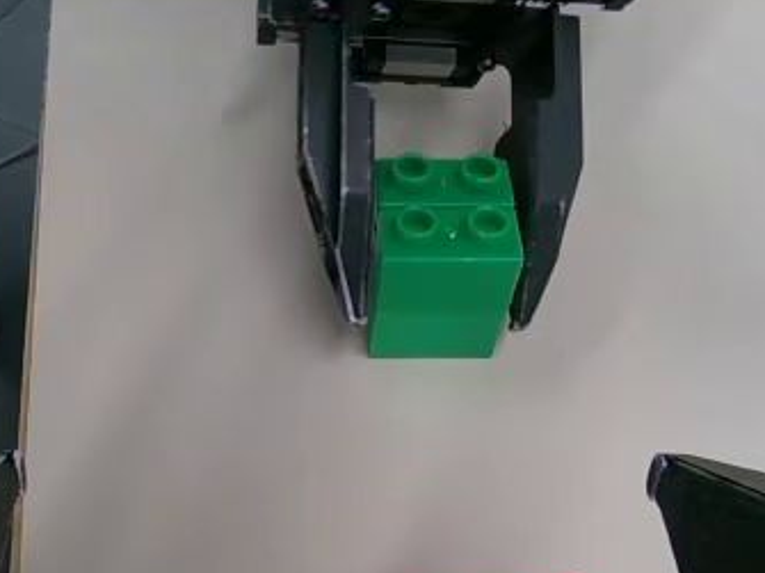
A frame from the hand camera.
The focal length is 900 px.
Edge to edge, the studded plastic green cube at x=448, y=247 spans 3cm.
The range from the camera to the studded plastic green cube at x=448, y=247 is 19cm.
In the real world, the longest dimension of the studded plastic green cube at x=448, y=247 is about 4cm.
